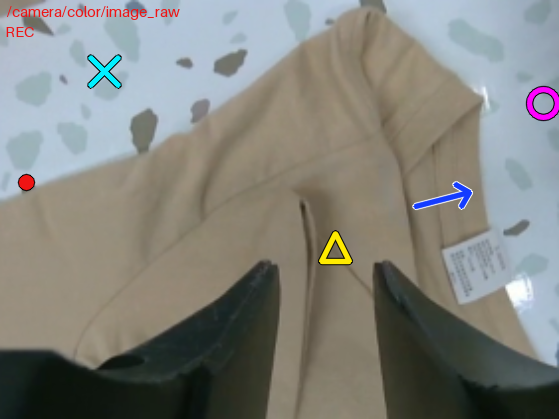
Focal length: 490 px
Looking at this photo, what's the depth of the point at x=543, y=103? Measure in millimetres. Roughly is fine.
The point at x=543, y=103 has a depth from the camera of 234 millimeters.

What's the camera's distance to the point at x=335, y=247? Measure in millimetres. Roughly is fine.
Seen from the camera, the point at x=335, y=247 lies at a depth of 257 millimeters.

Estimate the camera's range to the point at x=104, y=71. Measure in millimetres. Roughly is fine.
The point at x=104, y=71 appears at a camera distance of 266 millimeters.

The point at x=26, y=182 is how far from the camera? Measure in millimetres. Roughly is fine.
Measured from the camera, the point at x=26, y=182 is 280 millimeters away.

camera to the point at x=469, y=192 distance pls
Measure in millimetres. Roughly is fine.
The point at x=469, y=192 sits 245 millimeters from the camera.

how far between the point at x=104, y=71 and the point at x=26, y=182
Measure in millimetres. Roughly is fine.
The actual distance between the point at x=104, y=71 and the point at x=26, y=182 is close to 75 millimeters.

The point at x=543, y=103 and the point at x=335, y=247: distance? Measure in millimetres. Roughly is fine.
distance from the point at x=543, y=103 to the point at x=335, y=247 is roughly 129 millimeters

